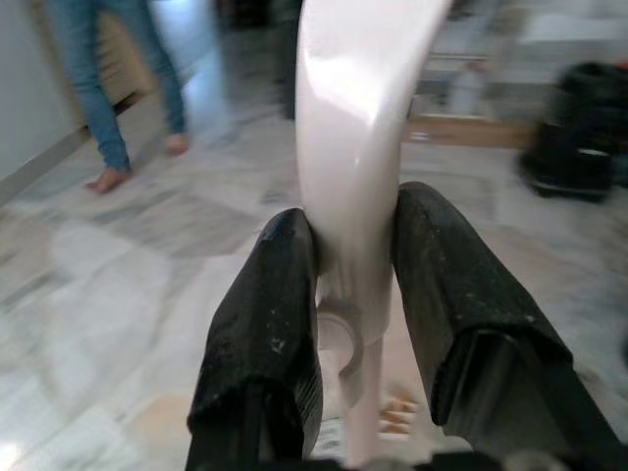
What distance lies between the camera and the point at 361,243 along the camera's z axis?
0.086 metres

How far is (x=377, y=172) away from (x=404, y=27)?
0.084 ft

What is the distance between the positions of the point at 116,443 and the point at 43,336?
1.270 ft

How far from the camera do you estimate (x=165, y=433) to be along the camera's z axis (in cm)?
84.0

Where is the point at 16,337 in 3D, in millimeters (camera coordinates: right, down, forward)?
(-778, 276, 1028)

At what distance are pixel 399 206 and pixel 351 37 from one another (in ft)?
0.119

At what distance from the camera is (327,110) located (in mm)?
74

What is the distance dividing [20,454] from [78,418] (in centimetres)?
11.4

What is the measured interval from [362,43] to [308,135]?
2.0 cm

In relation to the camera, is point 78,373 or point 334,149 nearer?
point 334,149

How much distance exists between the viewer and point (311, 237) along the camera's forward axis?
87 millimetres

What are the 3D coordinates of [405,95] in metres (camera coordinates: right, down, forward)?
(0.017, -0.025, 0.075)

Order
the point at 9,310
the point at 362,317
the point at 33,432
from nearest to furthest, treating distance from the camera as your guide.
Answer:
the point at 362,317, the point at 33,432, the point at 9,310

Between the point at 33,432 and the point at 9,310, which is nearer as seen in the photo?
the point at 33,432

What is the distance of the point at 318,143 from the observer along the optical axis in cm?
7.8

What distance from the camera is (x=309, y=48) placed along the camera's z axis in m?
0.074

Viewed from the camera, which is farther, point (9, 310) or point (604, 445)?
point (9, 310)

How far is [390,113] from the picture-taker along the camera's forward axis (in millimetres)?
72

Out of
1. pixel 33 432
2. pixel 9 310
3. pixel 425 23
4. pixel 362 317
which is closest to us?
pixel 425 23

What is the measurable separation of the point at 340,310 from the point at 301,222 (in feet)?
0.079

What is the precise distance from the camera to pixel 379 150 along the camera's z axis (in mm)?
75

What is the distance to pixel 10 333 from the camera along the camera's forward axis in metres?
1.037

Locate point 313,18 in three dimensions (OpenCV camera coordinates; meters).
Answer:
(0.000, -0.038, 0.072)
